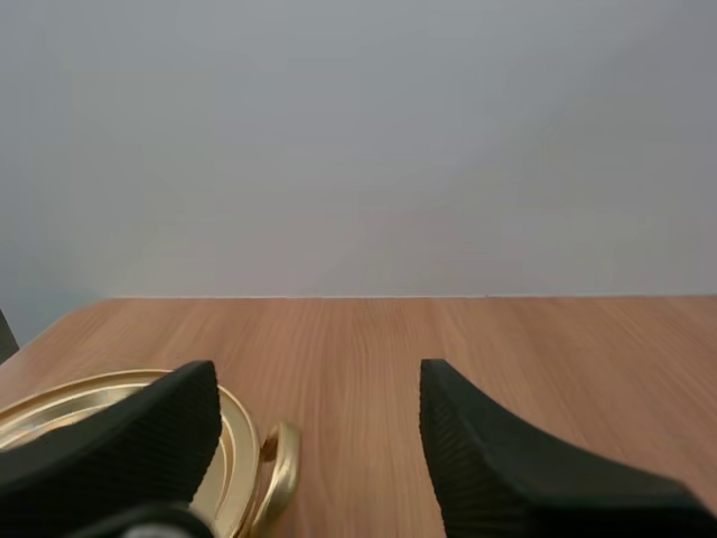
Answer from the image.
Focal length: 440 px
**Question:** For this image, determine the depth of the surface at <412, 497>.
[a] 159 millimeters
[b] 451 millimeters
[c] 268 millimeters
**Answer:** c

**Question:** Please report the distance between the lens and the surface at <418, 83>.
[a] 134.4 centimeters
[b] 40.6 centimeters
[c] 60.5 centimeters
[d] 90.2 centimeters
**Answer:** b

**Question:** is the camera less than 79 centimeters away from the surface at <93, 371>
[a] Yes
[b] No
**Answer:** a

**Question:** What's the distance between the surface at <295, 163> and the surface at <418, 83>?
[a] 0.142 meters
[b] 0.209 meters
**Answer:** a

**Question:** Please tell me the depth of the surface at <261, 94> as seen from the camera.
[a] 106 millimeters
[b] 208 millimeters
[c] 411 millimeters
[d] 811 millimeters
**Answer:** c

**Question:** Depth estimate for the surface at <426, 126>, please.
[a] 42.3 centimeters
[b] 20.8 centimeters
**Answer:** a

